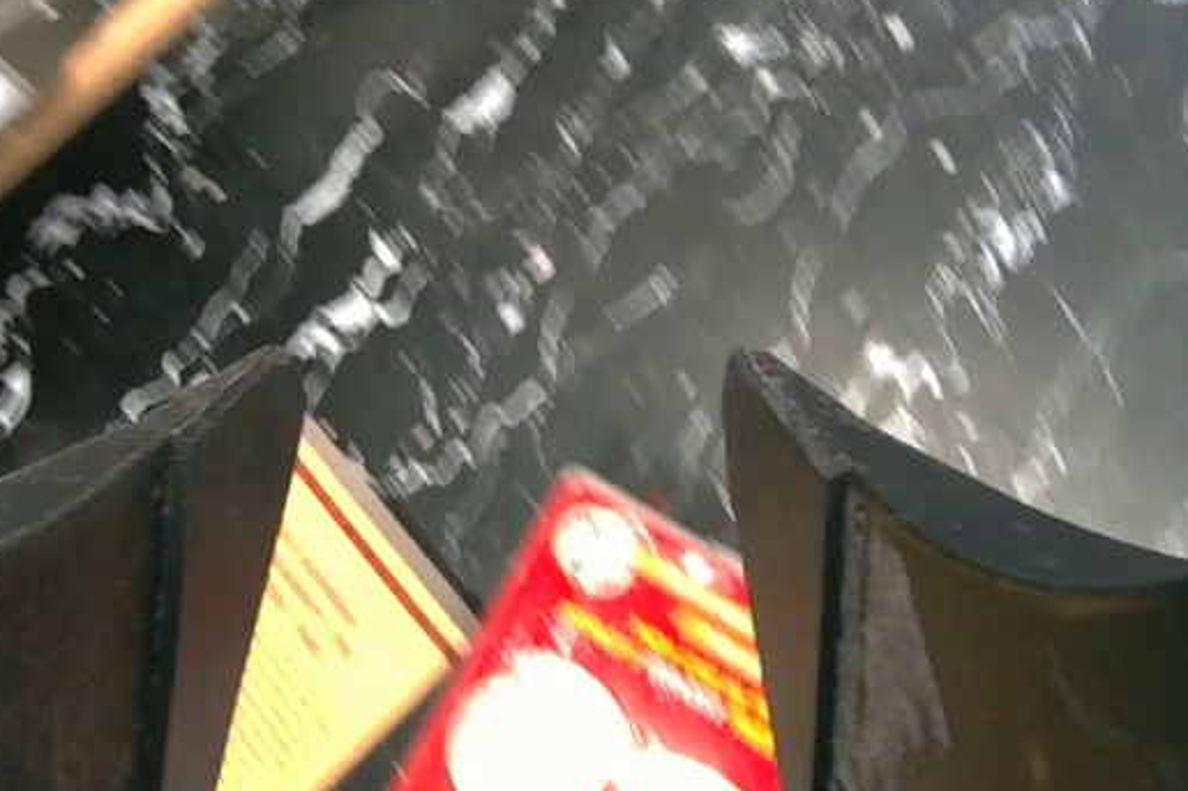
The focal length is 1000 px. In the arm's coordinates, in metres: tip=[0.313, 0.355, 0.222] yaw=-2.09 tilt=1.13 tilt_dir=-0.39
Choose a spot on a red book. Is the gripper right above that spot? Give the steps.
Red book: pixel (607, 699)
Going straight down, the gripper lands at: (691, 444)
Offset right in the picture ~ -0.022 m
Offset up in the picture ~ -0.076 m
Picture right, in the arm's axes = (cos(yaw), sin(yaw)) = (cos(-2.09), sin(-2.09)) = (-0.496, -0.868)
Picture up, in the arm's axes = (-sin(yaw), cos(yaw)) = (0.868, -0.496)
Move = offset right * picture right + offset up * picture up = -0.022 * (-0.496, -0.868) + (-0.076) * (0.868, -0.496) = (-0.055, 0.057) m
New position = tip + move = (0.313, 0.355) + (-0.055, 0.057) = (0.258, 0.412) m
Distance to move = sqrt((-0.055)**2 + 0.057**2) = 0.079 m
Lined up (within 0.02 m)? 0.079 >= 0.02, so no
